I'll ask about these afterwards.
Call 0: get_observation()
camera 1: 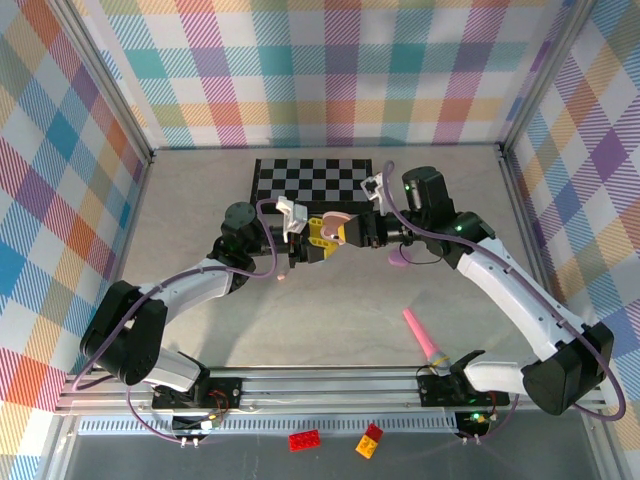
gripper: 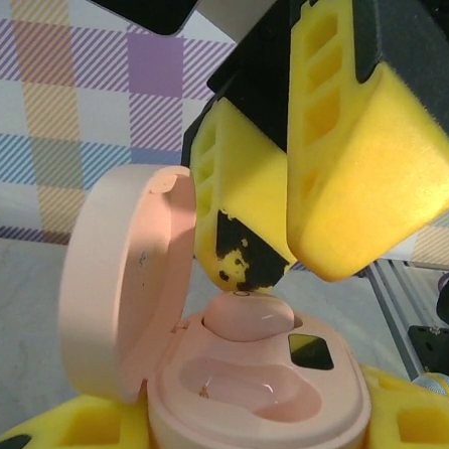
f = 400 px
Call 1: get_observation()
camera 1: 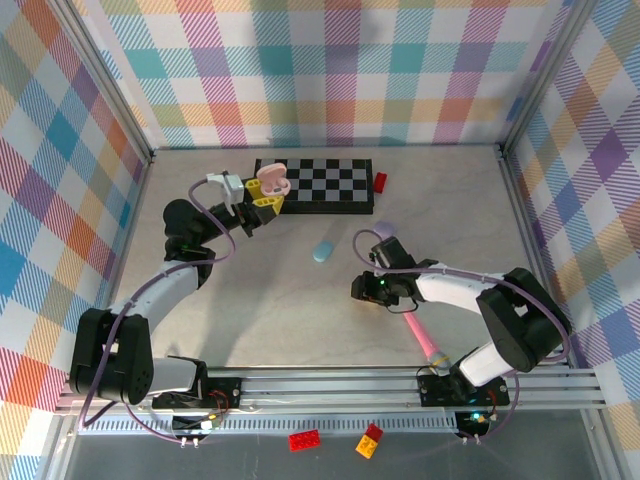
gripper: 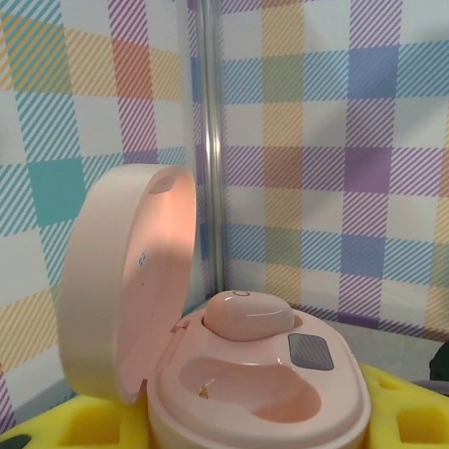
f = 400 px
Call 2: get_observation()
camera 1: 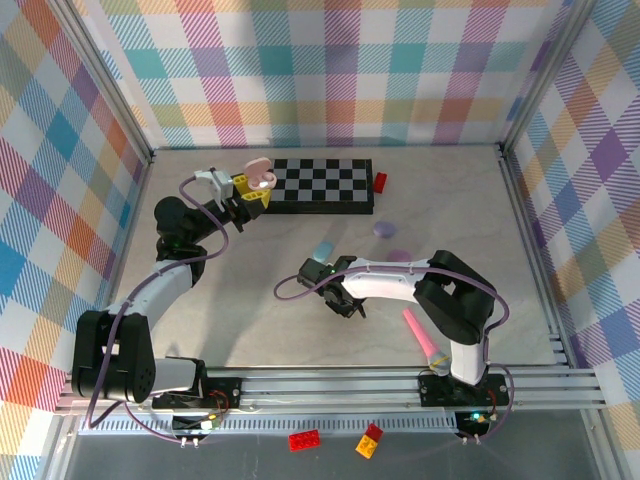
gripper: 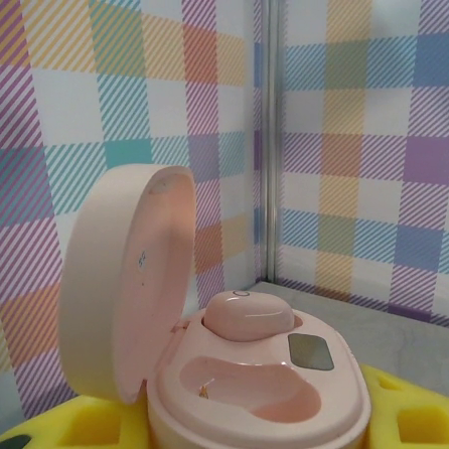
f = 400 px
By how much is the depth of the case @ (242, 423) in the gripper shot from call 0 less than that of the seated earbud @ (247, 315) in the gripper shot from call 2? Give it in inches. 1.2
